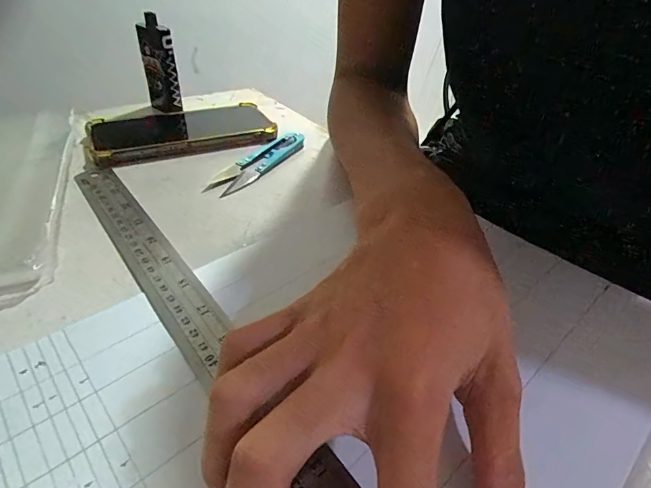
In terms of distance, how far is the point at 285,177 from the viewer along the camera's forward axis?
343 mm

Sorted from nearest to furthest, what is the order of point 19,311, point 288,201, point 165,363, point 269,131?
point 165,363 < point 19,311 < point 288,201 < point 269,131

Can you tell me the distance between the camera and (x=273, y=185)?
13.15 inches

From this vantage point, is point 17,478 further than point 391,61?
No

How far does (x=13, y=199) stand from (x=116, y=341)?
0.542ft

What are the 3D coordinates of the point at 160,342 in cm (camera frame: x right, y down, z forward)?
(-8.2, 4.9, 20.0)

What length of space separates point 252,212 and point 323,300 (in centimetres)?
15.1

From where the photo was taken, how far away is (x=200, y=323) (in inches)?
8.27

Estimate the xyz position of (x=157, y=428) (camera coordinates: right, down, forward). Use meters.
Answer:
(-0.070, 0.077, 0.168)

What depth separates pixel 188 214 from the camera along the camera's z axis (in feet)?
0.947

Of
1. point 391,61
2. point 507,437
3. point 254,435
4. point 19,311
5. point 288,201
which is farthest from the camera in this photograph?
point 391,61

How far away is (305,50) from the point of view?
585mm

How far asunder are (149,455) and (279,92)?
19.93 inches

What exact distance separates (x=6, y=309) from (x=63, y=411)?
3.17 inches

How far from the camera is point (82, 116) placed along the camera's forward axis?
413mm

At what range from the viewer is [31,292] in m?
0.225

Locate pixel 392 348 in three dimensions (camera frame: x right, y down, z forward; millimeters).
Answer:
(23, 35, 137)

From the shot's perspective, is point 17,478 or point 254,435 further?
point 17,478

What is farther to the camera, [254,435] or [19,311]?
[19,311]

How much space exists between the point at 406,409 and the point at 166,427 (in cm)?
10.3

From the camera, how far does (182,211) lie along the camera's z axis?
29.0 cm

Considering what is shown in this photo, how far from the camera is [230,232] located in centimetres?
27.5

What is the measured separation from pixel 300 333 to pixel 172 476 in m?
0.073
